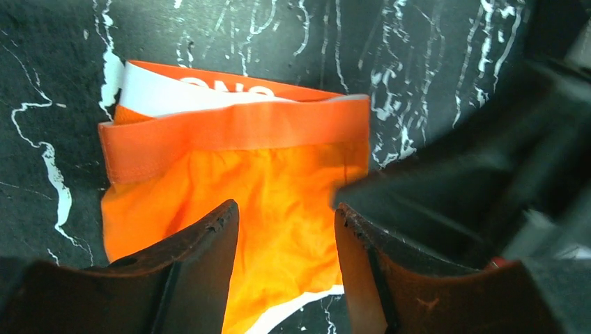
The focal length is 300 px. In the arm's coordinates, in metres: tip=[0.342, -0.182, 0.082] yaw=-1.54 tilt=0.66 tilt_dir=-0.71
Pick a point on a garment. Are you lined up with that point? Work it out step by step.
Garment: at (216, 137)
Going straight down, the gripper lands at: (246, 167)
Error right in the picture ≈ -0.017 m
Error up in the picture ≈ 0.022 m
Picture right, in the arm's axes = (cos(yaw), sin(yaw)) = (cos(-1.54), sin(-1.54)) = (0.031, -1.000)
Picture up, in the arm's axes = (-sin(yaw), cos(yaw)) = (1.000, 0.031)
Move = error right · picture right + error up · picture up = -0.017 · (0.031, -1.000) + 0.022 · (1.000, 0.031) = (0.021, 0.018) m
Goal = tip + move = (0.342, -0.182) + (0.021, 0.018) = (0.363, -0.164) m
Distance to move = √(0.021² + 0.018²) = 0.028 m
Lined up (within 0.02 m)? 0.028 ≥ 0.02, so no
